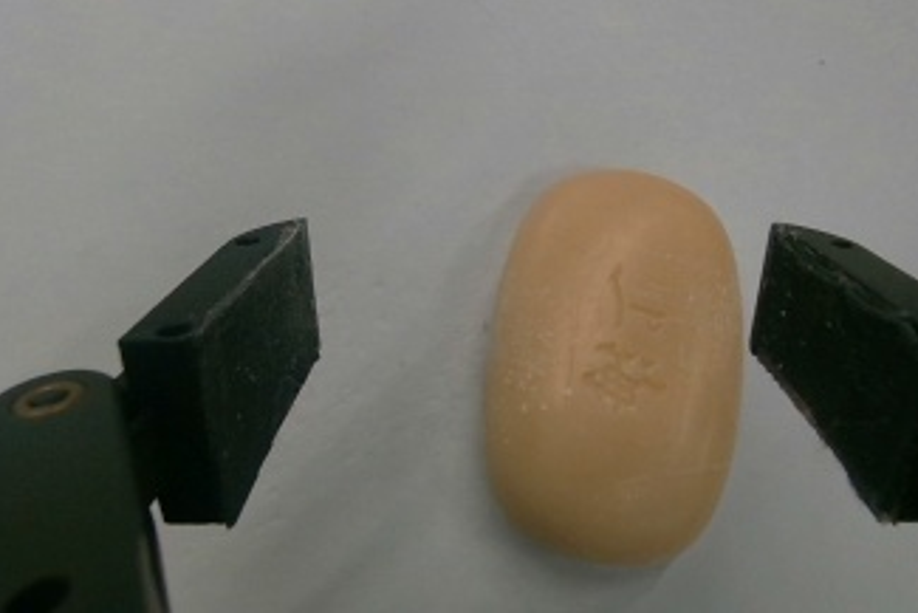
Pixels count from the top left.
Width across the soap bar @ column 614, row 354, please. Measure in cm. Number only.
5.5
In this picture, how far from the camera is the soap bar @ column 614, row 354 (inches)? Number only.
5.2
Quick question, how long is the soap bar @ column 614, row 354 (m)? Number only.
0.089
